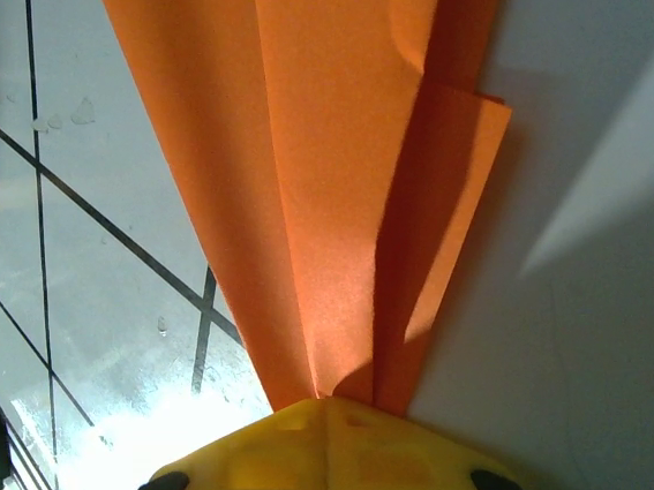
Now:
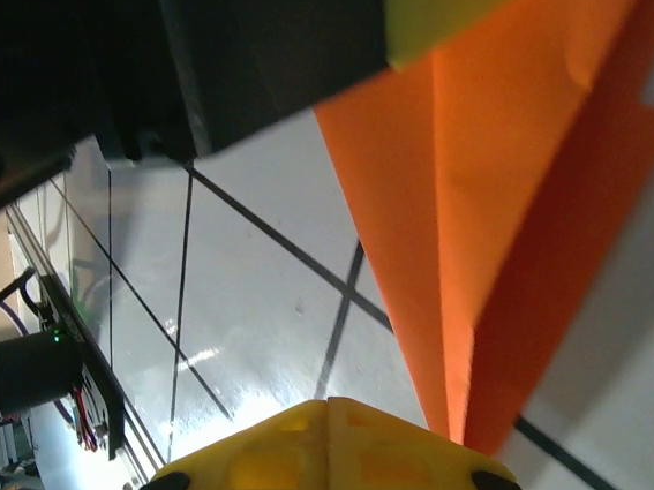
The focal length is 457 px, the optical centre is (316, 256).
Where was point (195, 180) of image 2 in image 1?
[43, 177]
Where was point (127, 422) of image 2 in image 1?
[12, 448]
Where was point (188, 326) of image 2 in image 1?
[57, 345]
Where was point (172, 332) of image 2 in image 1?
[43, 351]
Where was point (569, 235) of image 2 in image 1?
[421, 246]
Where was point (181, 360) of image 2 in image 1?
[55, 382]
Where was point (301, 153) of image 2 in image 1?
[144, 147]
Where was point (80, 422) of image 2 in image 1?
out of view
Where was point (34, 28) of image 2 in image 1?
out of view
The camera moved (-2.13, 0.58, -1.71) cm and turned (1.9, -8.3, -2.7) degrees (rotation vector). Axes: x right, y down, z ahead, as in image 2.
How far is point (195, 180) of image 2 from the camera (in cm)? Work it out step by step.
In image 1: (43, 177)
Lens distortion: small
With the camera's turn undone = (43, 177) rotated by (-1.9, 8.3, 2.7) degrees = (131, 187)
Parallax in x = 131 - 195 = -64 px
Pixels from centre = 131 - 316 = -185 px
Depth = (focal length * move right - pixels from centre * move ahead) / parallax = (457 * (-2.13) - (-185) * (-1.71)) / (-64) = (-973.41 - 316.35) / (-64) = -1289.76 / (-64) = 20.2 cm
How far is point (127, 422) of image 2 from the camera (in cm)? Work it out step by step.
In image 1: (12, 448)
Lens distortion: small
With the camera's turn undone = (12, 448) rotated by (-1.9, 8.3, 2.7) degrees = (88, 438)
Parallax in x = 88 - 127 = -39 px
Pixels from centre = 88 - 316 = -228 px
Depth = (focal length * move right - pixels from centre * move ahead) / parallax = (457 * (-2.13) - (-228) * (-1.71)) / (-39) = (-973.41 - 389.88) / (-39) = -1363.29 / (-39) = 35.0 cm
